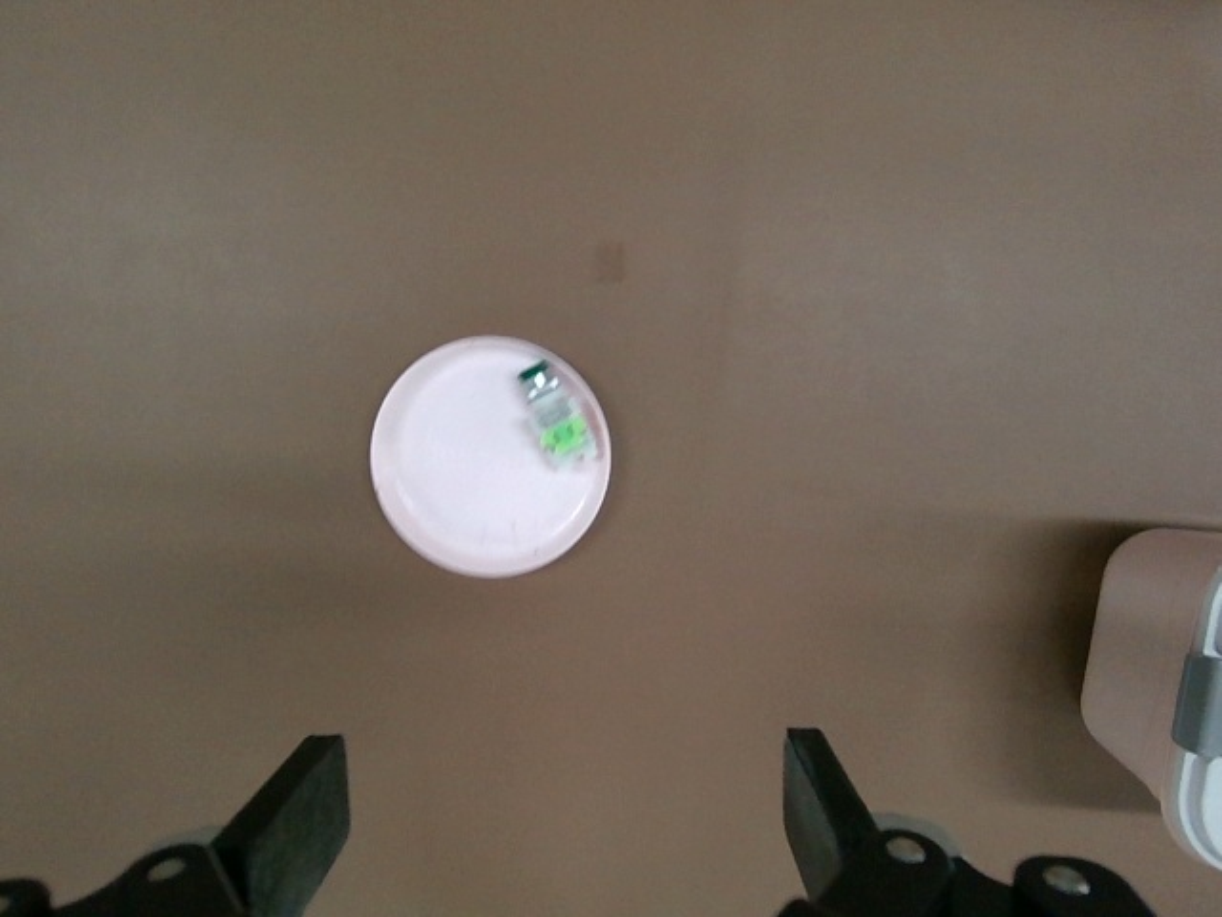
Input: How far is the plate from where the picture was taken?
Output: 23.2 inches
Input: Can the hand, opened 6 inches, get around the plate? Yes or no?
Output: No
